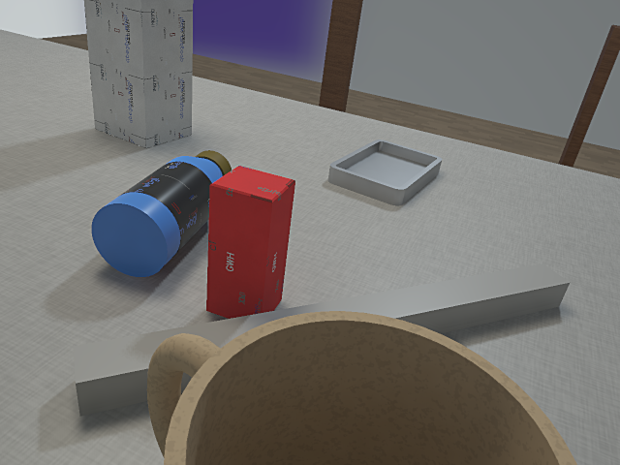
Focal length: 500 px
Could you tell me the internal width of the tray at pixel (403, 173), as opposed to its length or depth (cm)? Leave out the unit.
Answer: 5.9
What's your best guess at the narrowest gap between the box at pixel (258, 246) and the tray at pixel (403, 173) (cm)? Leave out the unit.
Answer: 16.1
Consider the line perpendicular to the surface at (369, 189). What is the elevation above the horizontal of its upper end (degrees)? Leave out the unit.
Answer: 0
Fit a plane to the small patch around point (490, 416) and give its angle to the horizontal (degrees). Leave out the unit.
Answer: 90
